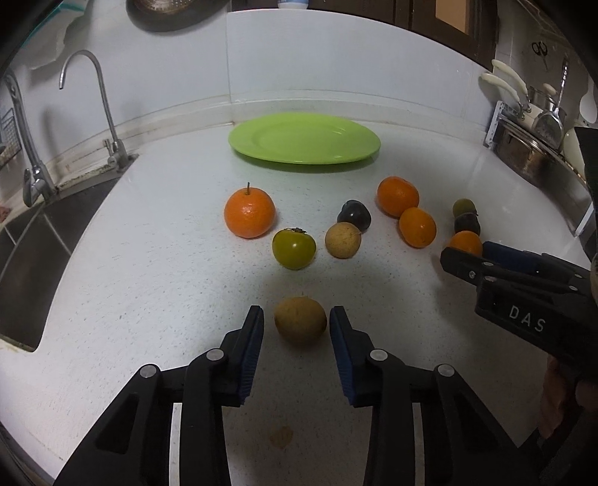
Q1. What depth does the camera see the spot at x=467, y=253 at? In cm, please.
A1. 12.0 cm

Q2. The brown fruit @ x=300, y=320 — depth? In cm, please.
A2. 11.1 cm

Q3. How much distance lies between the counter @ x=157, y=299 and the green plate @ x=351, y=144, point to point? In cm, please.
A3. 30.4 cm

Q4. Which is nearer to the camera, would you say: the green plate @ x=351, y=144 or the counter @ x=157, y=299?
A4. The counter

Q5. Give me the range from the camera to the spot at x=161, y=143. In cm, please.
A5. 35.2 cm

Q6. Between the spot at x=391, y=413 and the spot at x=164, y=164, which is further from where the shot was taken?
A6. The spot at x=164, y=164

Q7. Please tell me the depth of the spot at x=198, y=378 as seen from the camera. In cm, please.
A7. 6.2 cm

